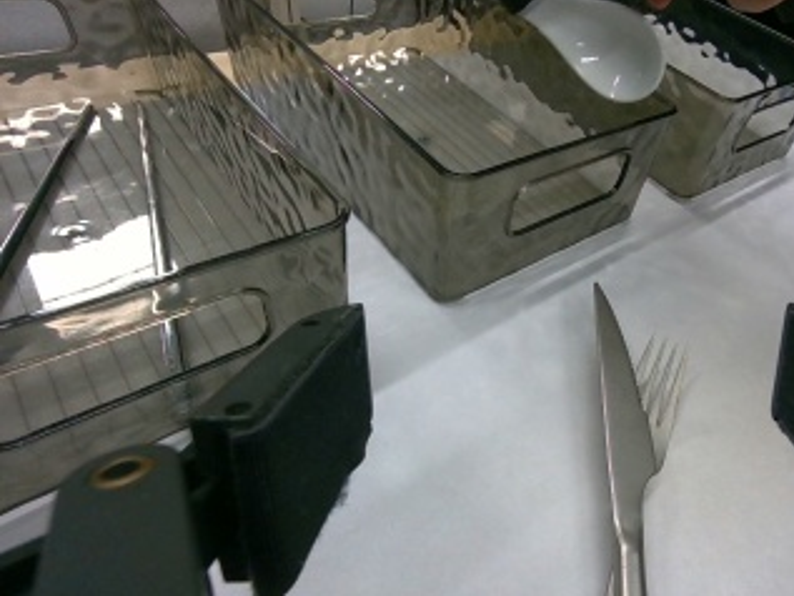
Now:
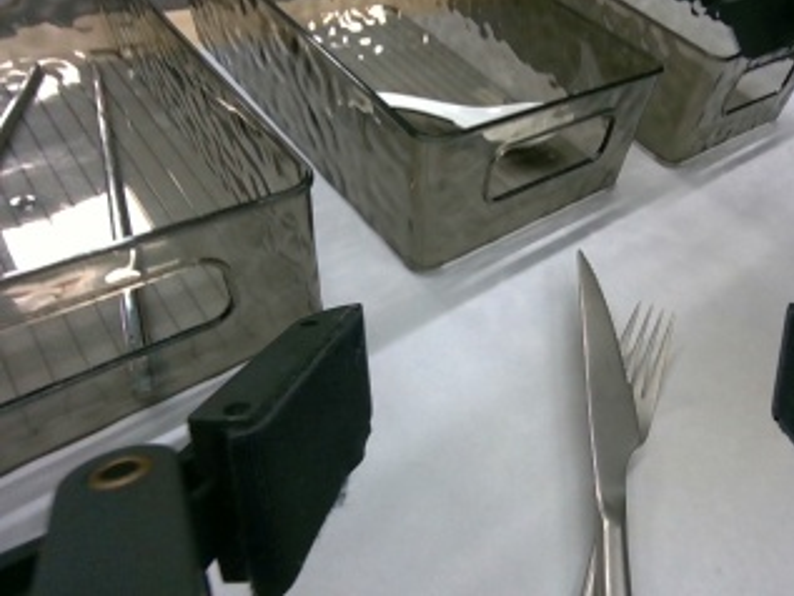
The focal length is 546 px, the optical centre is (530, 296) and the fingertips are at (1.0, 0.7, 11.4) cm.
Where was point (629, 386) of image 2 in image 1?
[645, 415]
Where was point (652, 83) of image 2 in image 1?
[666, 124]
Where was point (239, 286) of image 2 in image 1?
[275, 316]
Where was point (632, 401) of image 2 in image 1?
[647, 429]
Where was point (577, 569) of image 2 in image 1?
[594, 593]
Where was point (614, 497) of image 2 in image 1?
[632, 523]
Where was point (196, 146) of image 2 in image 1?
[233, 180]
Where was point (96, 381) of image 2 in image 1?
[138, 404]
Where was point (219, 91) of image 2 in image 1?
[261, 133]
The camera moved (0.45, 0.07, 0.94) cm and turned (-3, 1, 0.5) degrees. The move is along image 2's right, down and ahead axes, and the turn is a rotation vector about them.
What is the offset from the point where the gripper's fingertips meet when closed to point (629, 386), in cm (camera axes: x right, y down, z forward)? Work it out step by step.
Match in image 1: (645, 415)
Lens distortion: small
With the camera's turn undone = (645, 415) rotated by (3, -1, -0.5) degrees = (635, 384)
Parallax in x = 635 - 629 = 6 px, too small to triangulate
Depth ≈ 22.4 cm
Right of the camera = (x - centre x) · depth / focal length = (629 - 530) · 22.4 / 546 = 4.1 cm
Down from the camera = (y - centre y) · depth / focal length = (386 - 296) · 22.4 / 546 = 3.7 cm
From the fingertips = (right, down, depth) - fingertips = (4.1, 3.7, 22.4) - (1.0, 0.7, 11.4) = (3.1, 3.0, 11.0) cm
Between the fingers? no
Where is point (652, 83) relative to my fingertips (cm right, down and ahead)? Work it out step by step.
Match in image 1: (666, 124)
Lens distortion: small
With the camera's turn undone = (666, 124) rotated by (3, -1, -0.5) degrees = (657, 92)
Parallax in y = 92 - 83 = 9 px, too small to triangulate
Depth ≈ 28.0 cm
Right of the camera = (x - centre x) · depth / focal length = (652 - 530) · 28.0 / 546 = 6.3 cm
Down from the camera = (y - centre y) · depth / focal length = (83 - 296) · 28.0 / 546 = -10.9 cm
From the fingertips = (right, down, depth) - fingertips = (6.3, -10.9, 28.0) - (1.0, 0.7, 11.4) = (5.3, -11.6, 16.6) cm
Between the fingers? no
